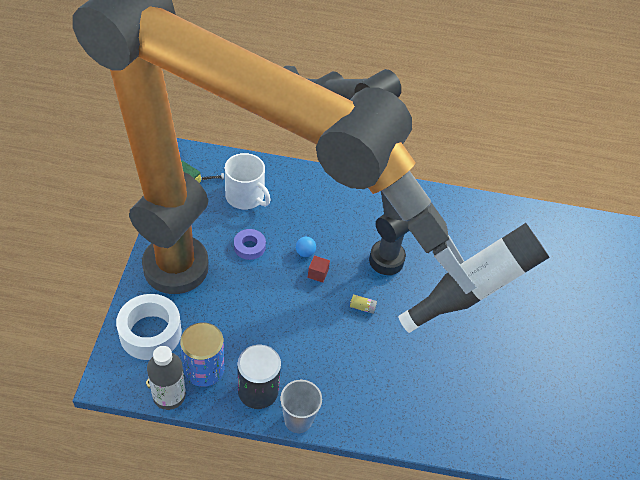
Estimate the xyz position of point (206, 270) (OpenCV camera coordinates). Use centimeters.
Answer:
(-22.7, 6.1, 149.7)

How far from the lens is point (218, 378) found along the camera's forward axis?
4.464ft

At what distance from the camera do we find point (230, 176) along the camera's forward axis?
5.381 feet

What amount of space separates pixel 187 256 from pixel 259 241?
0.171m

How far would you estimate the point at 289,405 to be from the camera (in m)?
1.329

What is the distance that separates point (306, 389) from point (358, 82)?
54.8 cm

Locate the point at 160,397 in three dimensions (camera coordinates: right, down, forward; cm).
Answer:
(-27.6, 27.2, 129.3)

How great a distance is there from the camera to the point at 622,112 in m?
3.298

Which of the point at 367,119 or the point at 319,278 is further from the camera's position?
the point at 319,278

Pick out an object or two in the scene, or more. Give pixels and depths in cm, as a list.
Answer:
- can (202, 354): 128.0 cm

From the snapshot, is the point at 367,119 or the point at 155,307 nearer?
the point at 367,119

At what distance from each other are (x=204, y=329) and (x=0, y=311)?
4.583 ft

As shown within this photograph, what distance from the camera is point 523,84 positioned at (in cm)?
336.0

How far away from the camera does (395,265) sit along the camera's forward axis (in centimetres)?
152.7

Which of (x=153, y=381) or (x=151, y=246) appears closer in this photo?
(x=153, y=381)

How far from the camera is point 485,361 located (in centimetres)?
144.5

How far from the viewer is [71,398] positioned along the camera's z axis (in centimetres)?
226.5

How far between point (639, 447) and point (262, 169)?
91.6cm
